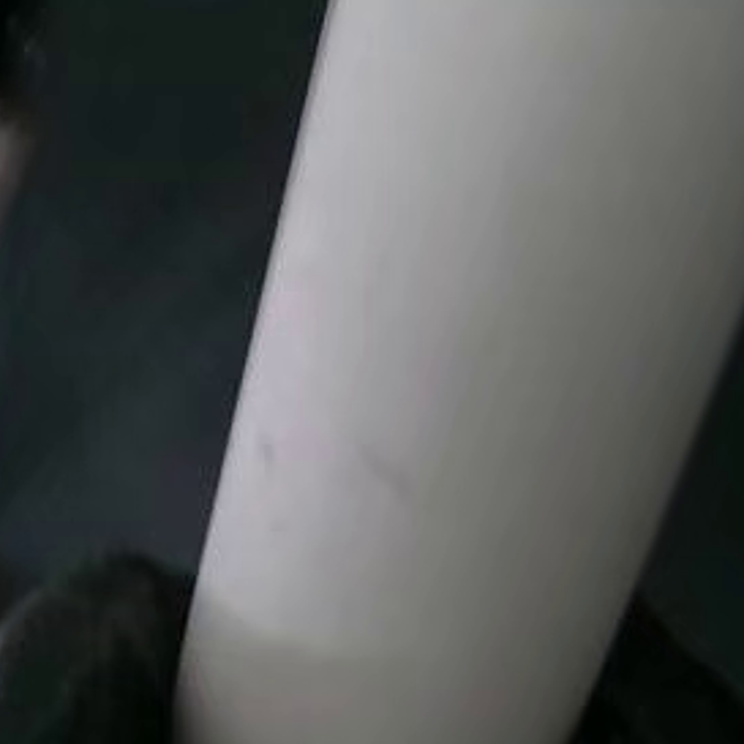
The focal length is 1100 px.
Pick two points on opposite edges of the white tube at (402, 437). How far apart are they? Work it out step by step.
Actual span ≈ 2.9 cm
Endpoints: (248, 377), (649, 534)
Span in pixels = sqrt((649 - 248)^2 + (534 - 377)^2) = 431 px
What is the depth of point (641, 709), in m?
0.068
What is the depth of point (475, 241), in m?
0.061
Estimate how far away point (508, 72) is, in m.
0.062
